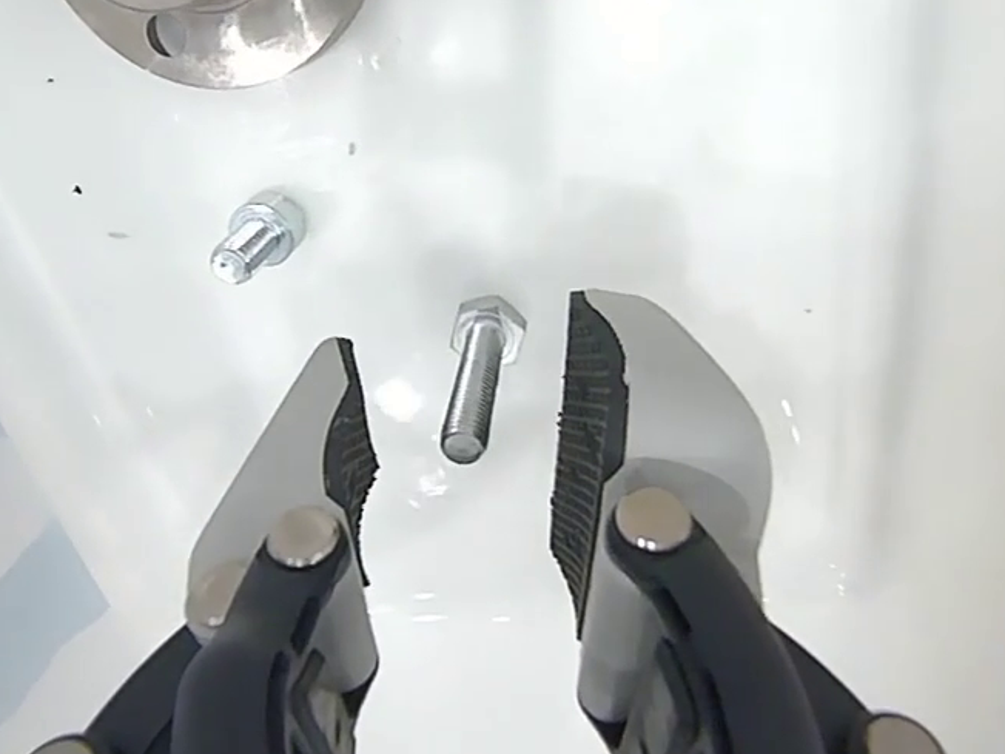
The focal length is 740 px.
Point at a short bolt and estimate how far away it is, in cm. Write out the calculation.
Position in the image: (256, 235)
Endpoints: (218, 278), (295, 200)
Apparent size = sqrt((295 - 218)^2 + (278 - 200)^2) = 110 px
Real size ≈ 2.1 cm
Depth = focal length * real size / apparent size = 740 * 2.1 / 110 = 14.1 cm
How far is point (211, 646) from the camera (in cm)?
7.6
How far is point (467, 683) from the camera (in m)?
0.23
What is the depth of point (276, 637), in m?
0.07
